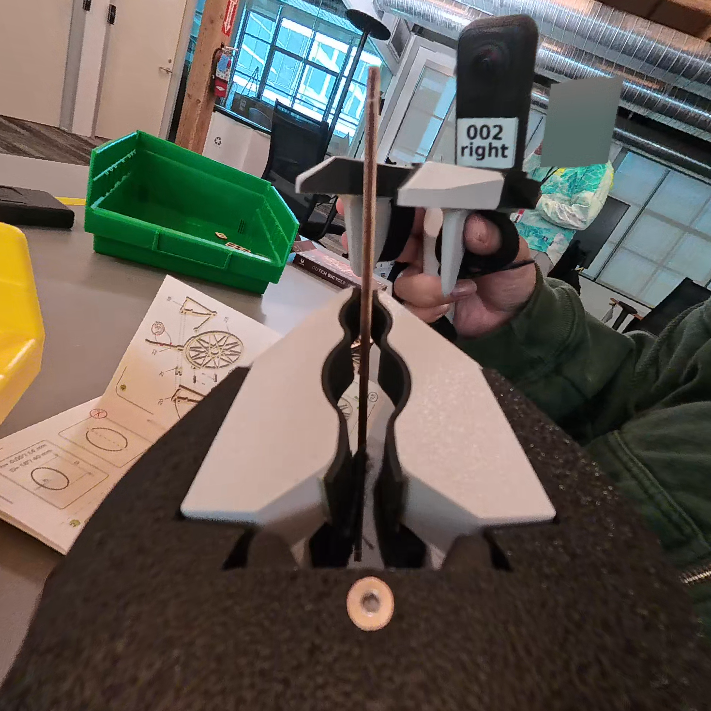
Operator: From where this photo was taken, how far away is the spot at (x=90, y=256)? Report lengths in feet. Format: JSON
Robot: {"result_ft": 1.3}
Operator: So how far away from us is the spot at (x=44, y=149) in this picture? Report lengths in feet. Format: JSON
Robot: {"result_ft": 9.8}
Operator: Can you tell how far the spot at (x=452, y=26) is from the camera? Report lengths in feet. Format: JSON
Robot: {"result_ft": 14.4}
